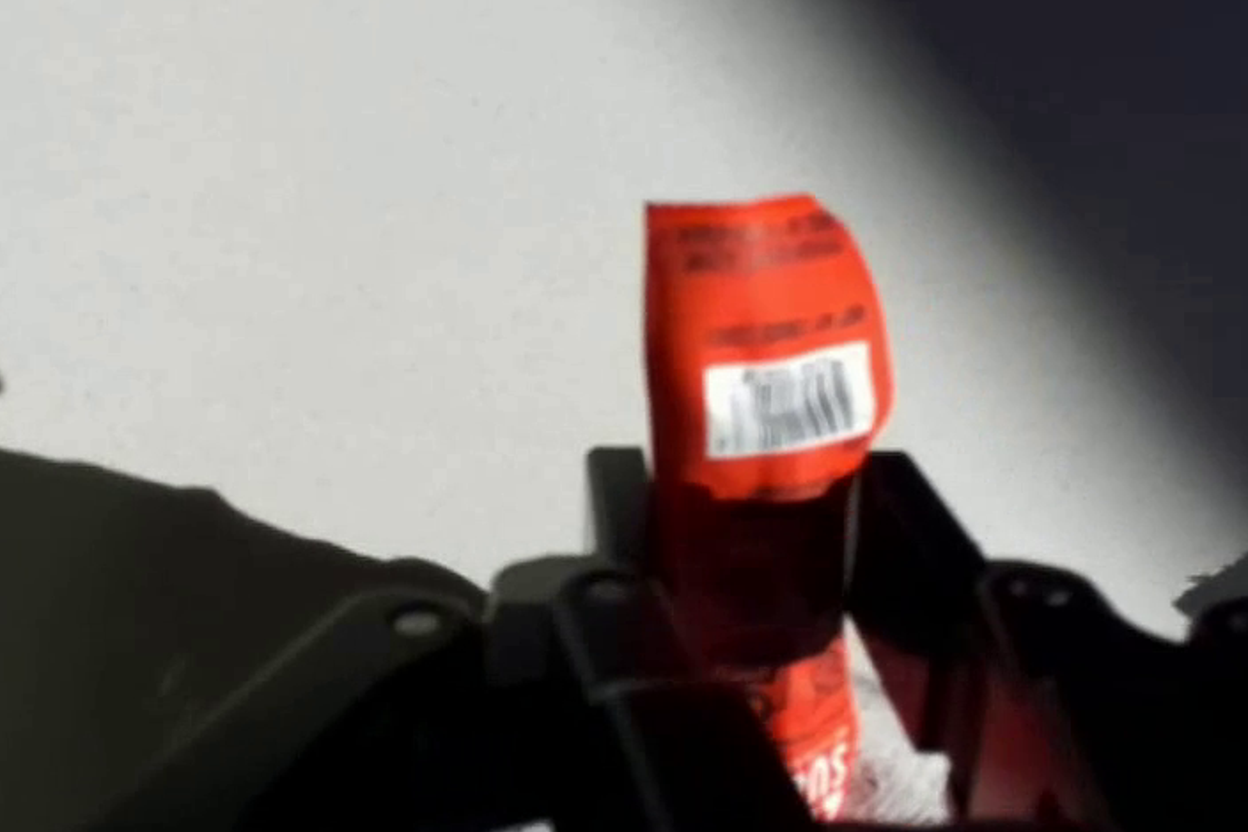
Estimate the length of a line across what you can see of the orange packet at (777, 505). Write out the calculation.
Actual span ≈ 2.4 cm
Edge pixels: (650, 509), (852, 504)
Span in pixels = sqrt((852 - 650)^2 + (509 - 504)^2) = 202 px
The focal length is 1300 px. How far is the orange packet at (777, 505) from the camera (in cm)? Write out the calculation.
Distance from the camera = focal length * actual span / span in pixels = 1300 * 2.4 / 202 = 15.4 cm
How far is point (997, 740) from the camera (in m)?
0.119
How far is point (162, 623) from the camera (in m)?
0.252
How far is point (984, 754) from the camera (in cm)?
12.6
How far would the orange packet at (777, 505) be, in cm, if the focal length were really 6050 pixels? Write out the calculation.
Distance from the camera = focal length * actual span / span in pixels = 6050 * 2.4 / 202 = 71.9 cm
